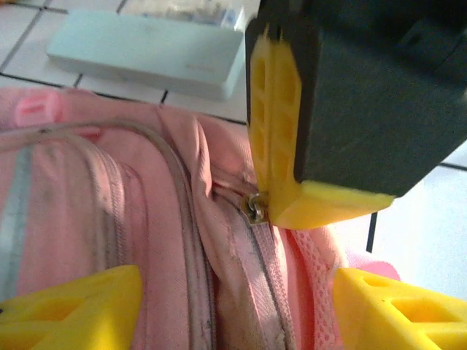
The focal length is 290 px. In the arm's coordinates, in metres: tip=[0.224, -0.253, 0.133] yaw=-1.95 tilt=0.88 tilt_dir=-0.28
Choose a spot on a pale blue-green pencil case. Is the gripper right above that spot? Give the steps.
Pale blue-green pencil case: at (146, 52)
Spot straight below the gripper: (242, 285)
Offset right in the image ≈ -0.094 m
Offset up in the image ≈ 0.208 m
Image right, in the arm's axes = (cos(yaw), sin(yaw)) = (cos(-1.95), sin(-1.95)) = (-0.370, -0.929)
Image up, in the arm's axes = (-sin(yaw), cos(yaw)) = (0.929, -0.370)
Move = offset right × image right + offset up × image up = -0.094 × (-0.370, -0.929) + 0.208 × (0.929, -0.370) = (0.228, 0.010) m
Goal = tip + move = (0.224, -0.253) + (0.228, 0.010) = (0.452, -0.243) m
Length of the move = √(0.228² + 0.010²) = 0.228 m
Lined up (within 0.02 m)? 0.228 ≥ 0.02, so no
